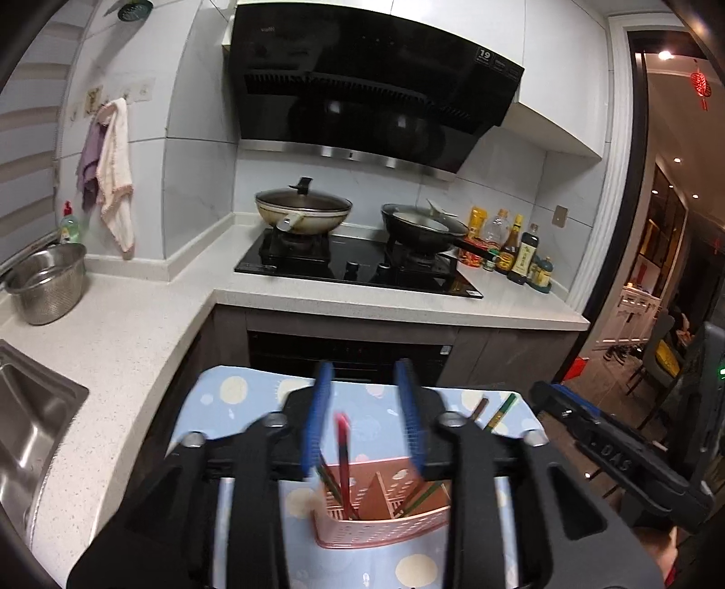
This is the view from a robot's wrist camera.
For my depth test, please say which of the blue spotted cloth at (236, 399) and the surface at (140, 288) is the farther object. the surface at (140, 288)
Estimate how far from the lens the surface at (291, 80) is. 0.657 m
Is the surface at (369, 351) or is the surface at (407, 199) the farther one from the camera? the surface at (407, 199)
how far away is the surface at (205, 165) from the camera in this shot 0.694 m
Which has more distance from the camera: the surface at (208, 236) or the surface at (578, 359)? the surface at (578, 359)
Judging from the image, how far is the surface at (578, 359) from the blue spotted cloth at (236, 399)? 1.644 m
